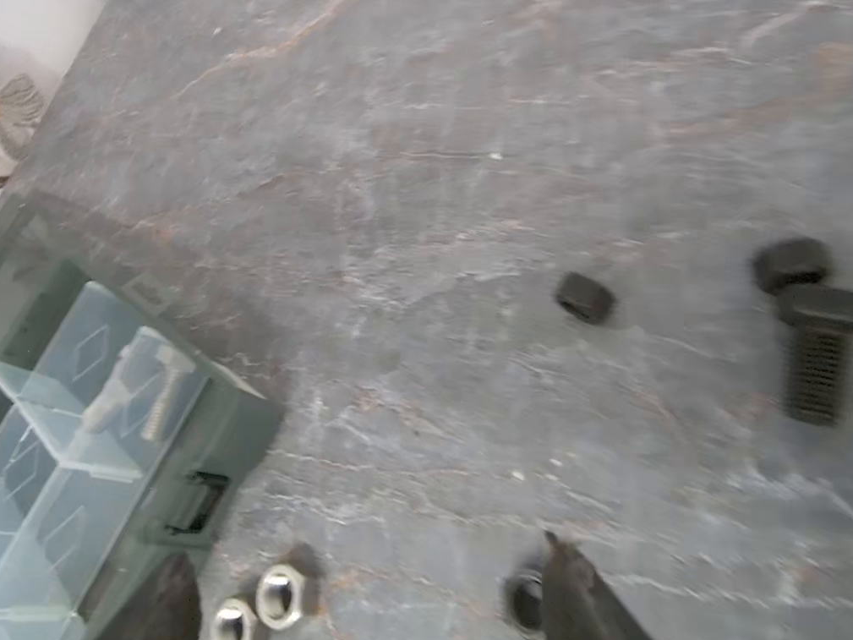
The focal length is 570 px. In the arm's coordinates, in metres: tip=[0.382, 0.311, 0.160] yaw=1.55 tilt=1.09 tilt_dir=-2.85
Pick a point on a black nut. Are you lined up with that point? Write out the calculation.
Black nut: pixel (524, 599)
Spot straight below the gripper: (573, 604)
Offset right in the image ≈ -0.017 m
Offset up in the image ≈ 0.002 m
Image right, in the arm's axes = (cos(yaw), sin(yaw)) = (cos(1.55), sin(1.55)) = (0.021, 1.000)
Image up, in the arm's axes = (-sin(yaw), cos(yaw)) = (-1.000, 0.021)
Move = offset right * image right + offset up * image up = -0.017 * (0.021, 1.000) + 0.002 * (-1.000, 0.021) = (-0.002, -0.017) m
Target = tip + move = (0.382, 0.311) + (-0.002, -0.017) = (0.380, 0.294) m
Length of the move = sqrt((-0.002)^2 + (-0.017)^2) = 0.017 m
Lined up (within 0.02 m)? 0.017 < 0.02, so yes
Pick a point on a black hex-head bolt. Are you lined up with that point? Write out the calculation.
Black hex-head bolt: pixel (816, 354)
Spot straight below the gripper: (573, 604)
Offset right in the image ≈ 0.093 m
Offset up in the image ≈ 0.063 m
Image right, in the arm's axes = (cos(yaw), sin(yaw)) = (cos(1.55), sin(1.55)) = (0.021, 1.000)
Image up, in the arm's axes = (-sin(yaw), cos(yaw)) = (-1.000, 0.021)
Move = offset right * image right + offset up * image up = 0.093 * (0.021, 1.000) + 0.063 * (-1.000, 0.021) = (-0.061, 0.094) m
Target = tip + move = (0.382, 0.311) + (-0.061, 0.094) = (0.321, 0.405) m
Length of the move = sqrt((-0.061)^2 + 0.094^2) = 0.112 m
Lined up (within 0.02 m)? 0.112 >= 0.02, so no
